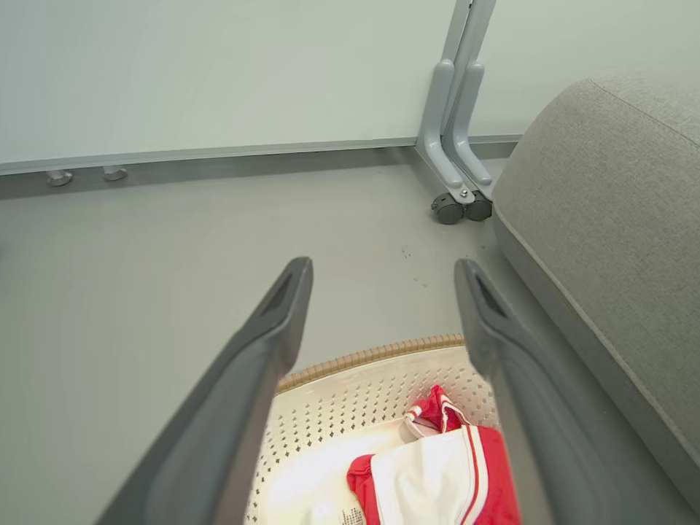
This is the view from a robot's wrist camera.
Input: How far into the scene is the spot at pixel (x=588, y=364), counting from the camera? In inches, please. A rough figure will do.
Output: 18in.
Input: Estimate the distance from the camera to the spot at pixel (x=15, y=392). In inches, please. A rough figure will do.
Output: 16in.
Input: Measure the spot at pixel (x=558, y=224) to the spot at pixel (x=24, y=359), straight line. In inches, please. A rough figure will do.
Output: It comes to 27in.
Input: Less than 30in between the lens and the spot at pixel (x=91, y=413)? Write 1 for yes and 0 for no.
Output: 1
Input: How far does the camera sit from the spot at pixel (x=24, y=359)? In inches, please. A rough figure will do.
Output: Estimated at 17in.
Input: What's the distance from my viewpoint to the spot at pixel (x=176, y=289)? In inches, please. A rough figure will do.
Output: The camera is 21in from the spot at pixel (x=176, y=289).
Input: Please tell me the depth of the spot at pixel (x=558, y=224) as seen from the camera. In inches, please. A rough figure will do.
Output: It's about 17in away.
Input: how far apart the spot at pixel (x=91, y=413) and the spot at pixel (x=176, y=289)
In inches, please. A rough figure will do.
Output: About 7in, straight-line.
